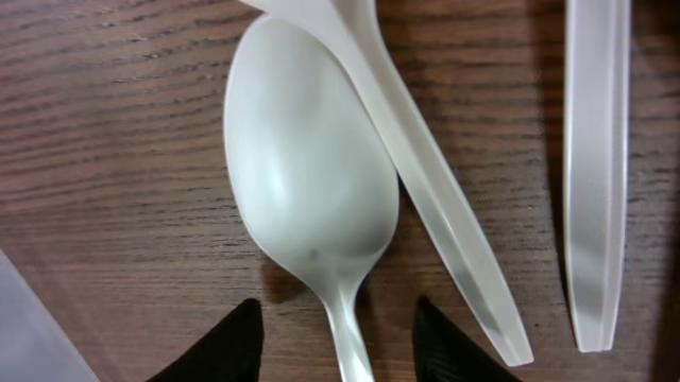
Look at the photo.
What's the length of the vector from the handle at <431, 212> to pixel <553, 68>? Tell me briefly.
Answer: About 0.037 m.
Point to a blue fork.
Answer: No blue fork in view, so I can't say.
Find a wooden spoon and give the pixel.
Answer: I can't see the wooden spoon here.
